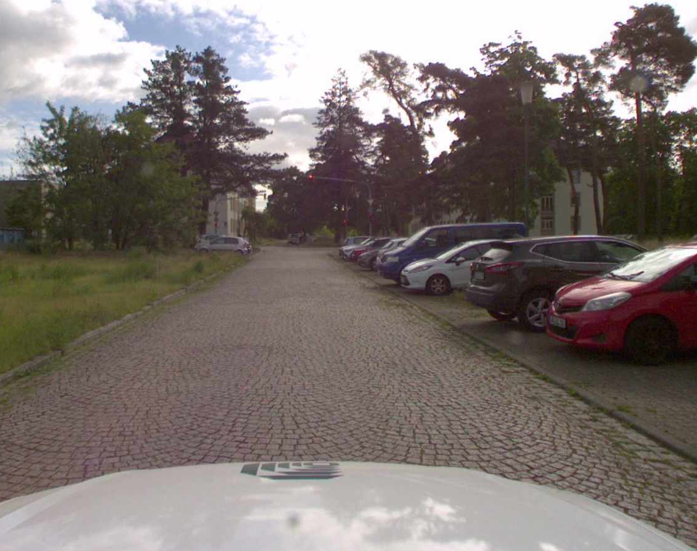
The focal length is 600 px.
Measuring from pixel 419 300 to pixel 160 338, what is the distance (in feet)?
27.8

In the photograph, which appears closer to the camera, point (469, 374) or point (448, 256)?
point (469, 374)

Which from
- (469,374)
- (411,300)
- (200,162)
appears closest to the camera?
(469,374)

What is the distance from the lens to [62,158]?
121ft

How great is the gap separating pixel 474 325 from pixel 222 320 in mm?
4641

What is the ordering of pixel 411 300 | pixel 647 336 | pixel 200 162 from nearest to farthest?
pixel 647 336 < pixel 411 300 < pixel 200 162

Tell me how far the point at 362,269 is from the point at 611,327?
72.0 ft

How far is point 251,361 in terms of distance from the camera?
7.51m

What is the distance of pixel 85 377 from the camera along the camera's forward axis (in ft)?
21.8

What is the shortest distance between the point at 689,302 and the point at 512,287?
291 centimetres

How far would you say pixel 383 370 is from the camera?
282 inches

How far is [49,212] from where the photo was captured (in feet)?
124

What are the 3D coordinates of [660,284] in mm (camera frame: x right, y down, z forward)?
(3793, 84, 7933)

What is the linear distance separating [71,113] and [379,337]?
121 ft

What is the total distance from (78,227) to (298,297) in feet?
86.7

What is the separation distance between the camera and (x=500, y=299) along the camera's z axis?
34.2 ft

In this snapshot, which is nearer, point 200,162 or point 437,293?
point 437,293

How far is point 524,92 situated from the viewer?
1516 centimetres

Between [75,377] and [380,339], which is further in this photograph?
[380,339]

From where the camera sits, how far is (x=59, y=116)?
126 feet

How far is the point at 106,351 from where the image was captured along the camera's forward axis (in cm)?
829

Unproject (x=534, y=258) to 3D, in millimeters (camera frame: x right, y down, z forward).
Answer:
(3042, -301, 10497)

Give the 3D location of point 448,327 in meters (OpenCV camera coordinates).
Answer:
(1.76, 0.91, 11.34)
